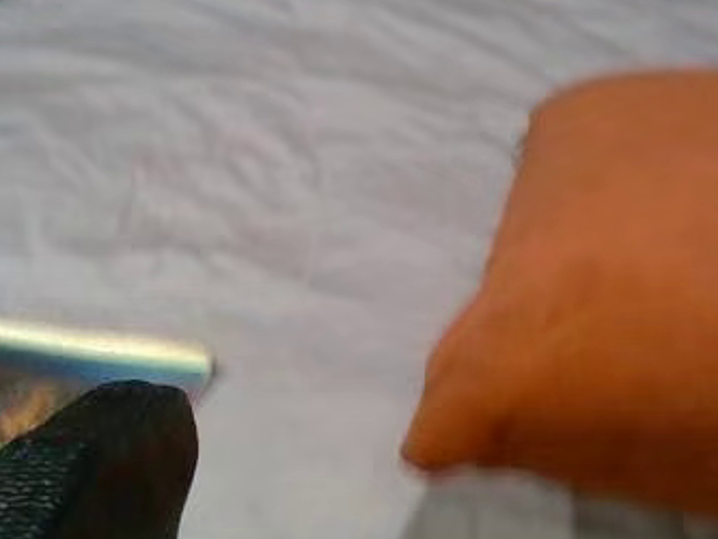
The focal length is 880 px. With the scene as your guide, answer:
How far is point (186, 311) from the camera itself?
2.042ft

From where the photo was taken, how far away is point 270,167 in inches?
30.96

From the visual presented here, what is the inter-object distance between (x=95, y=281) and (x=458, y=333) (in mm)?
384

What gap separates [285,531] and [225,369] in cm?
13.6

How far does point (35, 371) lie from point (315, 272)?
0.201 metres

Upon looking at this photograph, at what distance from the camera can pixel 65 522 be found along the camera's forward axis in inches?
2.67

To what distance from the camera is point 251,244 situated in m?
0.684

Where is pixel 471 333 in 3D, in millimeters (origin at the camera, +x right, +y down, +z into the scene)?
(46, 26, 355)

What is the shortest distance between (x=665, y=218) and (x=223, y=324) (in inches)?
12.88

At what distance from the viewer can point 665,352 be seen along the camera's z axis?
1.002 feet

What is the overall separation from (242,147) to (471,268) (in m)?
0.288

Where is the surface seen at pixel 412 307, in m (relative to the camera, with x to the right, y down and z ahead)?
(0.037, 0.026, 0.595)

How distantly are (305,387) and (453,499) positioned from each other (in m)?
0.128

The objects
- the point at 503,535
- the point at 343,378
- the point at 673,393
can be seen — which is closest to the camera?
the point at 673,393

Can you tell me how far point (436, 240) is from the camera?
65.9 centimetres

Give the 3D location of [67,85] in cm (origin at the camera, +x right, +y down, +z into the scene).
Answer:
(-30.9, -19.4, 97.0)

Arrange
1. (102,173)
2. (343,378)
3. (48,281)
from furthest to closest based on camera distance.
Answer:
(102,173) > (48,281) > (343,378)

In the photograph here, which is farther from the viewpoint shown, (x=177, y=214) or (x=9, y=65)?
(x=9, y=65)

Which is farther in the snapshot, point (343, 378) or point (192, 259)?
point (192, 259)

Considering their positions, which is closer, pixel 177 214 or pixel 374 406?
pixel 374 406

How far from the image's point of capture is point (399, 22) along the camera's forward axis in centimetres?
99.4

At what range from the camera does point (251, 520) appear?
0.470m

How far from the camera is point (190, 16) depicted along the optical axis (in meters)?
1.075
